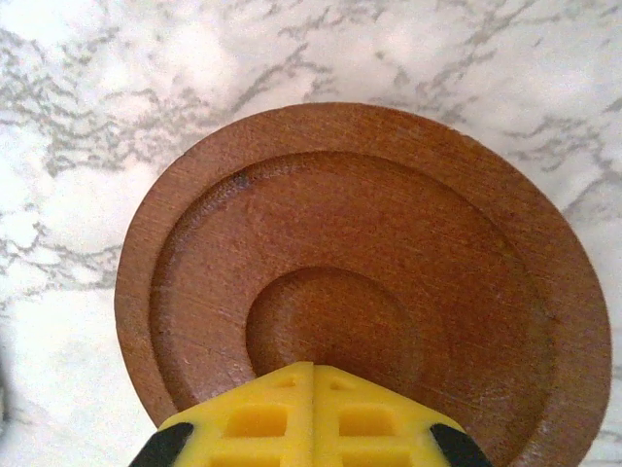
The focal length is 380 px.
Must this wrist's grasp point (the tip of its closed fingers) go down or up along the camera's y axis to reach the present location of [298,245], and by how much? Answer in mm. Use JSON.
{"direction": "up", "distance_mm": 34}

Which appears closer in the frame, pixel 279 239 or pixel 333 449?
pixel 333 449

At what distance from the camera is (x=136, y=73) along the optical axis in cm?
9.0

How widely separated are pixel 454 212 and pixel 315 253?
0.029m

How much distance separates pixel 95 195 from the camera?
0.334 ft

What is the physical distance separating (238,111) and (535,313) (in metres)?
0.075

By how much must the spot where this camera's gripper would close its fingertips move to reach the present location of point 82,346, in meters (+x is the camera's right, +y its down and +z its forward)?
(-0.071, -0.002, 0.024)

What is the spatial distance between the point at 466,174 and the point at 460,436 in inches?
1.72

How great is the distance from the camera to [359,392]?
0.247ft

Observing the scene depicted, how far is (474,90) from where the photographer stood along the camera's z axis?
75mm

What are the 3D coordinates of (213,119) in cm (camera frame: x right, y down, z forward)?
(-2.3, -2.7, 8.9)

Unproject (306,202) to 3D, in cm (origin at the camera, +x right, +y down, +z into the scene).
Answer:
(-0.1, -0.7, 7.8)

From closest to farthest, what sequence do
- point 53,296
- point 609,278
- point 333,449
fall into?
point 333,449, point 609,278, point 53,296

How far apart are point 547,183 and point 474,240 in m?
0.020

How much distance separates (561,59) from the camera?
70mm

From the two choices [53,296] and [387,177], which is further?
[53,296]

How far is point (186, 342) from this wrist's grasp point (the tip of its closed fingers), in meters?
0.033

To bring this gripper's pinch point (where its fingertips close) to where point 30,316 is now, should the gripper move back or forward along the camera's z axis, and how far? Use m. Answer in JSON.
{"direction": "forward", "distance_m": 0.026}

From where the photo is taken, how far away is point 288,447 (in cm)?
5.8

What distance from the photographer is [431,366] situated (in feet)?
0.271

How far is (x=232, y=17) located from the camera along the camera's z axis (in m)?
0.082

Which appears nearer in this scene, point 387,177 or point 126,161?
point 387,177

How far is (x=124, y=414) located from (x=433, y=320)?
10.2cm

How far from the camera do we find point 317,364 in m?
0.091

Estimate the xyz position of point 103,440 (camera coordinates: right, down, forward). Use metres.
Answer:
(-0.069, 0.068, 0.126)

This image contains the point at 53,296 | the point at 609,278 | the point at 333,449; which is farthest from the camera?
the point at 53,296
